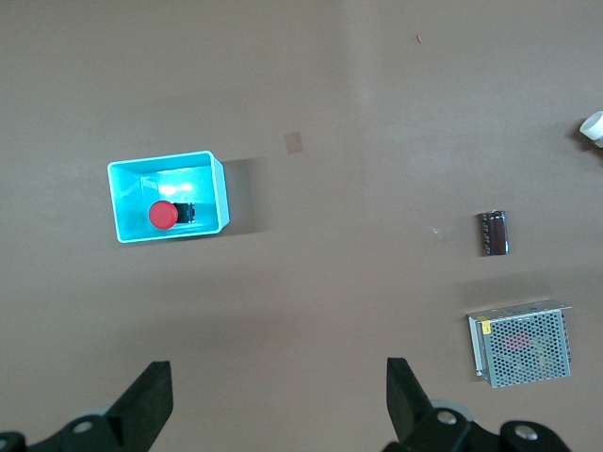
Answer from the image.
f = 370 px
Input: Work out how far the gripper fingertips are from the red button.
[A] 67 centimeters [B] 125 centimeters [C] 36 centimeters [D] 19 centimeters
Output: [C]
